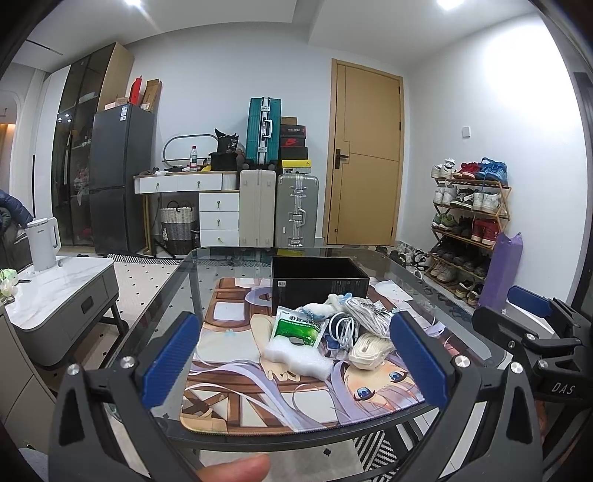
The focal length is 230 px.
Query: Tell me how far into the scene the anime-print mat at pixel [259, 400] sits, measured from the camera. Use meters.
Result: 0.211 meters
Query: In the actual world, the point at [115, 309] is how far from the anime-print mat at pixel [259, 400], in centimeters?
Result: 90.4 centimeters
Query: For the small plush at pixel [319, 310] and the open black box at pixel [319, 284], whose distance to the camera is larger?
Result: the open black box
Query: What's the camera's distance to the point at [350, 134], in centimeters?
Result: 219.9 centimeters
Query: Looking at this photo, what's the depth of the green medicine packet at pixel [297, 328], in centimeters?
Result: 32.0 centimeters
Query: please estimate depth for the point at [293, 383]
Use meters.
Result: 0.241 meters
